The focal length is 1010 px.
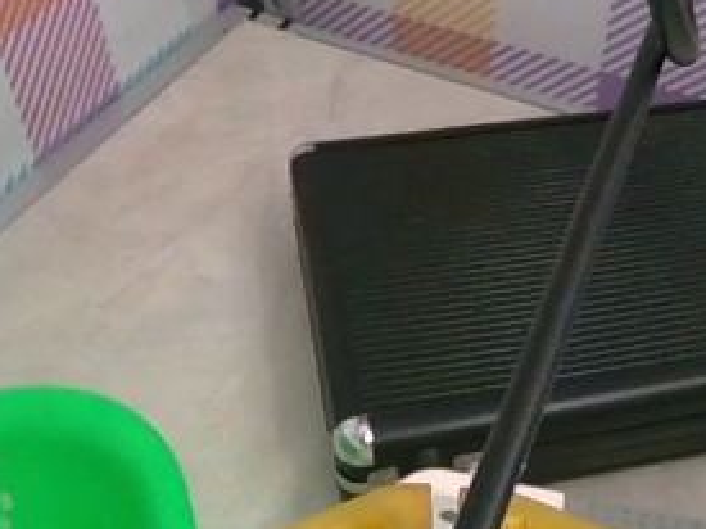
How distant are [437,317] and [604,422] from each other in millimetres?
89

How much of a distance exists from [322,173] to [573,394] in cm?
18.7

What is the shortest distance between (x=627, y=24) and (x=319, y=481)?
0.40 metres

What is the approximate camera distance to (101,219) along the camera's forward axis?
24.39 inches

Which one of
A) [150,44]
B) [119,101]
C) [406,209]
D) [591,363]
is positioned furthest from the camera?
[150,44]

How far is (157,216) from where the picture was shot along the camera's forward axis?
24.39 inches

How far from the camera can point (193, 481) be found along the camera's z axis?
49.3cm

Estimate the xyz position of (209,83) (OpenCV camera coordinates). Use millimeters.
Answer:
(-101, -128, 713)

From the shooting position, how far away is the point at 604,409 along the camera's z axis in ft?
1.44

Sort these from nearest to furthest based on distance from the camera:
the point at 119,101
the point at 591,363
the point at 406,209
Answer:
the point at 591,363 < the point at 406,209 < the point at 119,101

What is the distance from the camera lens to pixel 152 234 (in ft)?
2.00

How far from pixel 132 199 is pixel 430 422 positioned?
0.925 ft

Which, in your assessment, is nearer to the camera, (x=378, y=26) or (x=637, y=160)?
(x=637, y=160)

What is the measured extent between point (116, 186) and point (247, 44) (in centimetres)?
17.0

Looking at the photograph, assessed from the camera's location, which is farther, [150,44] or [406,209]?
[150,44]

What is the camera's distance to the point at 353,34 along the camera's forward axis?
82.1 cm

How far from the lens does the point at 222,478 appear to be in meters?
0.49

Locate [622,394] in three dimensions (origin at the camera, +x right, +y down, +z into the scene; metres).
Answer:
(0.118, 0.056, 0.439)

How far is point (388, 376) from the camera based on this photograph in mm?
449

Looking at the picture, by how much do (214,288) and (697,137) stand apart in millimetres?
286

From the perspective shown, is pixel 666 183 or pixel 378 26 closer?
pixel 666 183

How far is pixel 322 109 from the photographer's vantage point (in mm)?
690

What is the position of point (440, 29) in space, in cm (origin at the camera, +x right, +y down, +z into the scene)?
(6.9, -18.4, 77.5)
